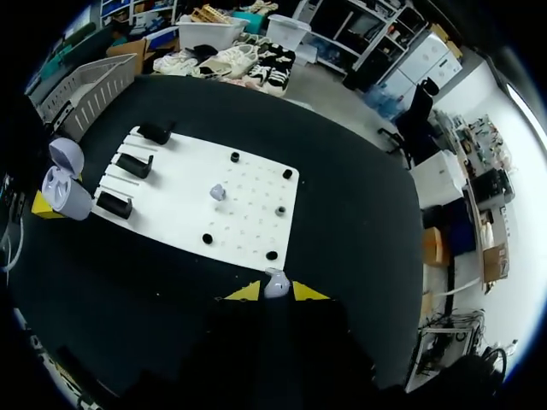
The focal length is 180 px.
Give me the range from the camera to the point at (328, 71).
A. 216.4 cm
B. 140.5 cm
A
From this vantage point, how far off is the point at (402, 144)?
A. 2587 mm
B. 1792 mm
B
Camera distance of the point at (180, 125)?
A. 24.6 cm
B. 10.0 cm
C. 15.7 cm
A
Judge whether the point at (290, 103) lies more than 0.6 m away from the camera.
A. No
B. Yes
A
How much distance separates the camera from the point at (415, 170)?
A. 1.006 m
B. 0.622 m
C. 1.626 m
C
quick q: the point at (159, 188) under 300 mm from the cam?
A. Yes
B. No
A
